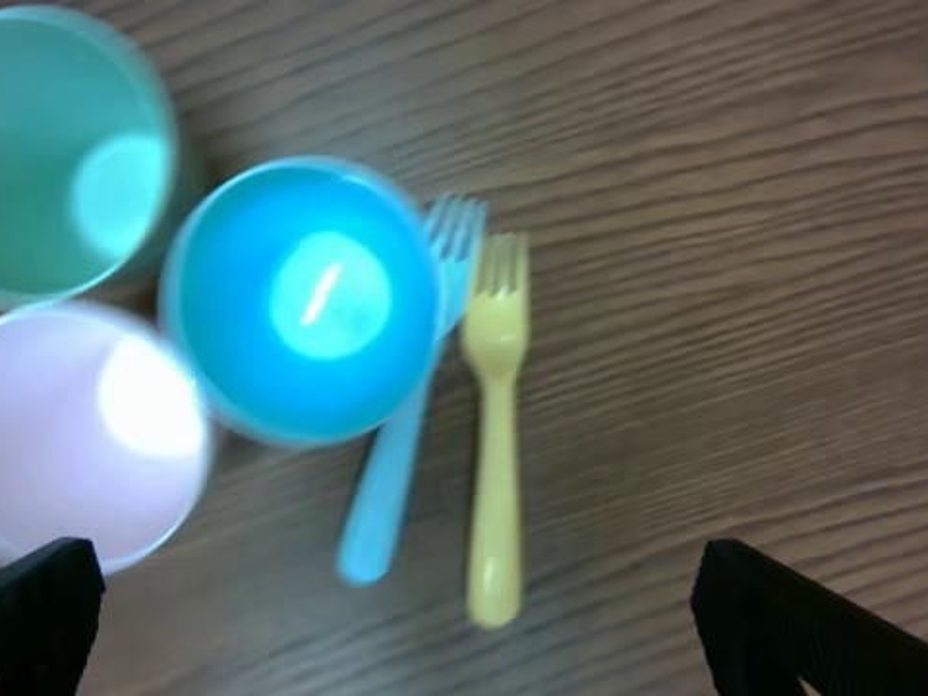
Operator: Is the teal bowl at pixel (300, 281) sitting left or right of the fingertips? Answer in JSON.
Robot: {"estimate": "left"}
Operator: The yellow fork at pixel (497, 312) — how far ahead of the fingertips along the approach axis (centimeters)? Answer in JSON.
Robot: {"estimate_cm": 16.0}
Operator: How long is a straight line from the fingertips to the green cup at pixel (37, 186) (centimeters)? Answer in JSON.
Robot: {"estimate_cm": 20.1}
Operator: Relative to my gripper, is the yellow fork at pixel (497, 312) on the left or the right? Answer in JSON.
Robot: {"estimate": "right"}
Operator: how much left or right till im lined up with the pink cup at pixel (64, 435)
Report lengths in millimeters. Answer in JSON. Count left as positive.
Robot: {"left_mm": 94}
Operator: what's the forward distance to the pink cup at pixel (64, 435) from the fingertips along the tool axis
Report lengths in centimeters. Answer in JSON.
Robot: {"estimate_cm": 8.1}
